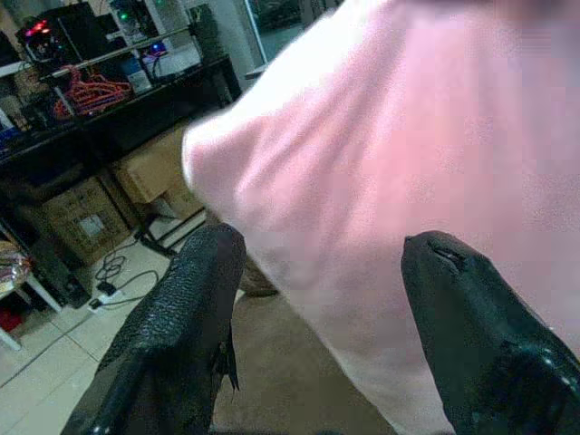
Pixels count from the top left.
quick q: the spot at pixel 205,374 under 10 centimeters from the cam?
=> Yes.
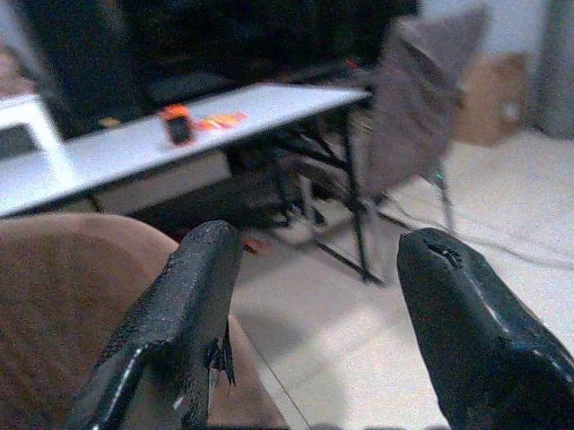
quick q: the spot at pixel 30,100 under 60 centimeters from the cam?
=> No.
